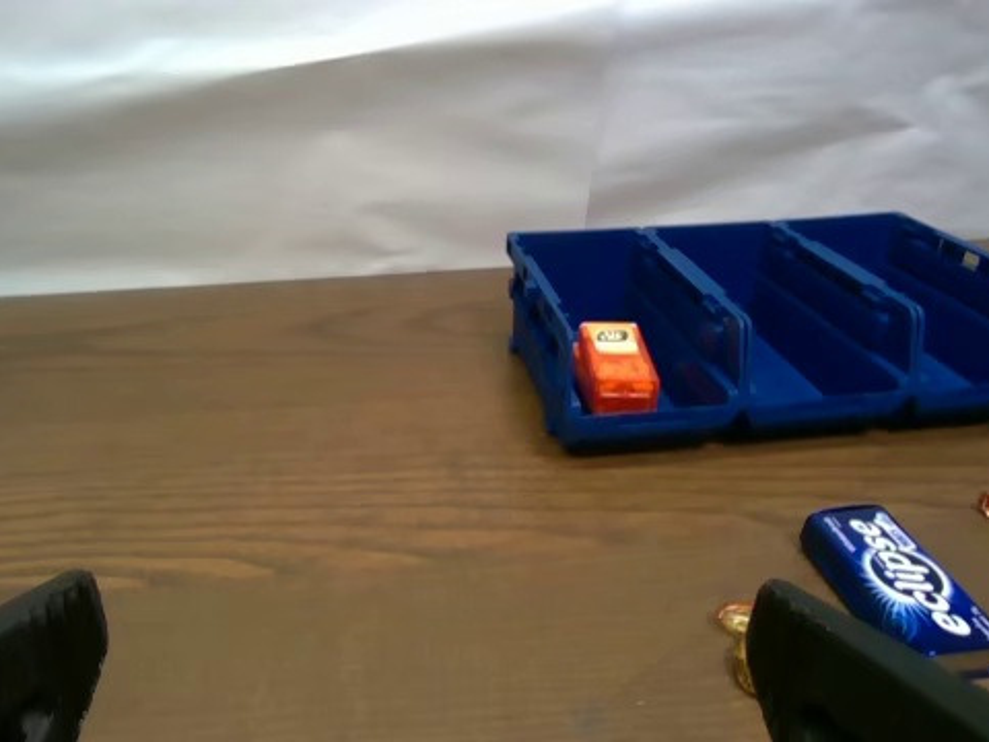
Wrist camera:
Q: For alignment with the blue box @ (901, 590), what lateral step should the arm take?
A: Looks like 19.3 cm to the right.
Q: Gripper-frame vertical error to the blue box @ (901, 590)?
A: The TCP, moving up or down in gripper coordinates to center on the blue box @ (901, 590), needs to go 12.8 cm down.
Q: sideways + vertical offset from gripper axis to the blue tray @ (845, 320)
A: Move 24.7 cm to the right and 8.0 cm down.
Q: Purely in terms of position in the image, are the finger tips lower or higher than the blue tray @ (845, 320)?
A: In the image, the finger tips appear lower than the blue tray @ (845, 320).
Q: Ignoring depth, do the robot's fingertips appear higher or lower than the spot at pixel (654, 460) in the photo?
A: The robot's fingertips are lower in the photo.
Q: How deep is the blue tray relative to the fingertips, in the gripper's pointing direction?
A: Still 32.6 cm.
